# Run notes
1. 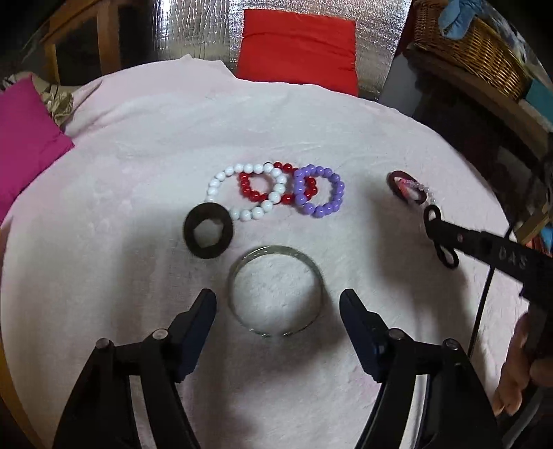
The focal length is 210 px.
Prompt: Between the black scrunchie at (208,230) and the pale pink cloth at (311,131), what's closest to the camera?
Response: the black scrunchie

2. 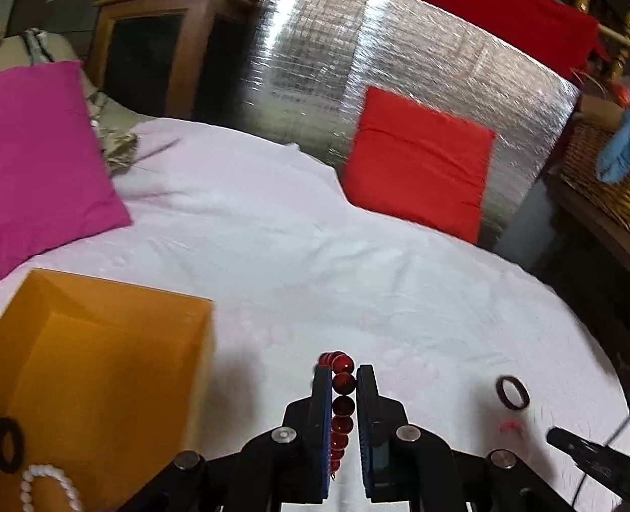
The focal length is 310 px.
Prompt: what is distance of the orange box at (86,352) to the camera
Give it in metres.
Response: around 0.217 m

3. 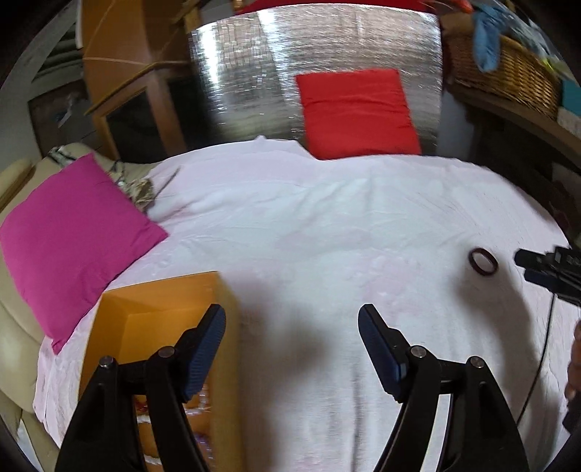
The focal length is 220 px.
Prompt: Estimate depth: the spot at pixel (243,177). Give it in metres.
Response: around 0.494 m

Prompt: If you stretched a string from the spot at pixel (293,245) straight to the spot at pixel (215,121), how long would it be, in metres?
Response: around 0.804 m

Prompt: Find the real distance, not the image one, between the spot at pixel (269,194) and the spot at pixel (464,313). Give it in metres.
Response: around 0.418 m

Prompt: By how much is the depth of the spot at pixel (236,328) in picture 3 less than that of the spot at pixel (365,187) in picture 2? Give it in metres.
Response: 0.511 m

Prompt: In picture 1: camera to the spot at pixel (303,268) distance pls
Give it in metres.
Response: around 0.148 m

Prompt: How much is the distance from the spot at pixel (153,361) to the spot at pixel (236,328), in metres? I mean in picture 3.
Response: around 0.169 m

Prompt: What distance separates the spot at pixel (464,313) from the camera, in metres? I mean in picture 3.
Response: around 0.196 m

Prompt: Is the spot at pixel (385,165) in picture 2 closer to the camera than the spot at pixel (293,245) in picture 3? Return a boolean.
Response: false

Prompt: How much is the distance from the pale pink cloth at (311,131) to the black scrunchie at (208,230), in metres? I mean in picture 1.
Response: around 0.202 m

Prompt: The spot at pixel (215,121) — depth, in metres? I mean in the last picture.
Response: around 0.815 m

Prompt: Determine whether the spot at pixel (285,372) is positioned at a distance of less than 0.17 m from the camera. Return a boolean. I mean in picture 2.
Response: false

